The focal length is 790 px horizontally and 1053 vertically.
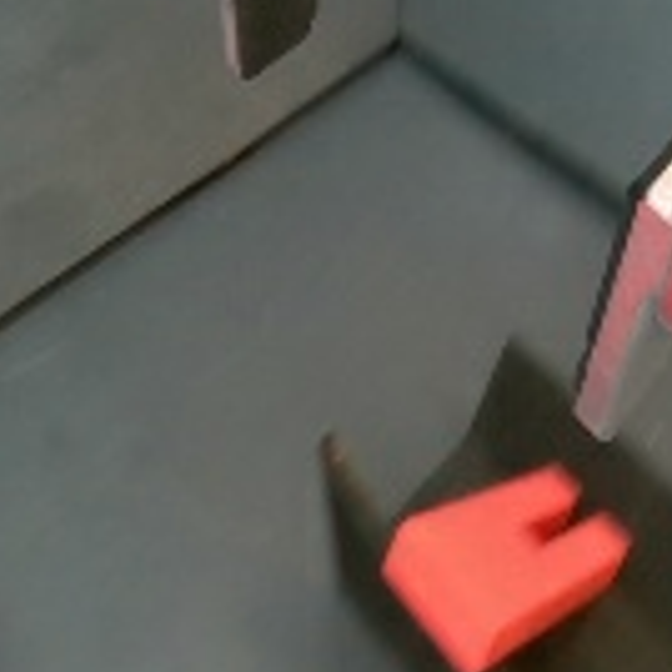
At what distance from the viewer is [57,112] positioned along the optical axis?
0.43m

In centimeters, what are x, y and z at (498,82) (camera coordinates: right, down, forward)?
(9.9, -11.5, 47.1)

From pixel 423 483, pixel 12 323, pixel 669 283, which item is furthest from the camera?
pixel 12 323

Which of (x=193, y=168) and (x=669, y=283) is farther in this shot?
(x=193, y=168)

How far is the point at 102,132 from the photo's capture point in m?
0.44

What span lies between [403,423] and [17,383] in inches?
7.71

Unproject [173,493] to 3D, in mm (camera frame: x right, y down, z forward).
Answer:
(-73, 54, 358)

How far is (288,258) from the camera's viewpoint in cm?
43.2

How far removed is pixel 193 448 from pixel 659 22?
29.6cm

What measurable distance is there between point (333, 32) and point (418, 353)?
0.19m

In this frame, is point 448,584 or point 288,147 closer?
point 448,584

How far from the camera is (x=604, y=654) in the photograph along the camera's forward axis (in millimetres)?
292

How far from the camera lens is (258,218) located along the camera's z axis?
45.1 centimetres

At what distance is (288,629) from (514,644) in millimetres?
108

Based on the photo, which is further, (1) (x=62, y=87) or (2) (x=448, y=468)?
(1) (x=62, y=87)

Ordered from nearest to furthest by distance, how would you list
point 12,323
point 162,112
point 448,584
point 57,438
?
point 448,584 → point 57,438 → point 12,323 → point 162,112

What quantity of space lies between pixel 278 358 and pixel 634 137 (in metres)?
0.21

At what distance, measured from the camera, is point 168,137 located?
45.4 centimetres

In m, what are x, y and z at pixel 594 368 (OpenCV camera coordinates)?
(0.041, 0.004, 0.124)

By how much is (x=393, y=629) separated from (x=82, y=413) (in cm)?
18.2

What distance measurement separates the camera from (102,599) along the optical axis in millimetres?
334

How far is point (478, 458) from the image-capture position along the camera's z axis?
0.34 m

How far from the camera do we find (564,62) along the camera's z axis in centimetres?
44.7
